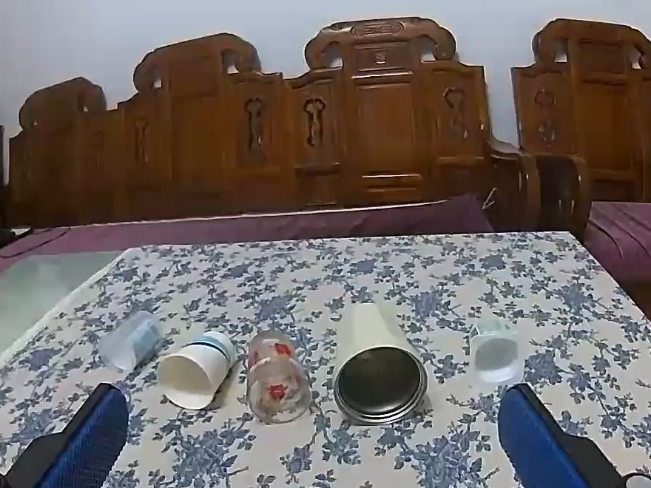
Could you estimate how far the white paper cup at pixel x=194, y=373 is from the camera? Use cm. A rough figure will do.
About 47 cm.
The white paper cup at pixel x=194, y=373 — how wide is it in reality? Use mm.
Something like 64 mm.
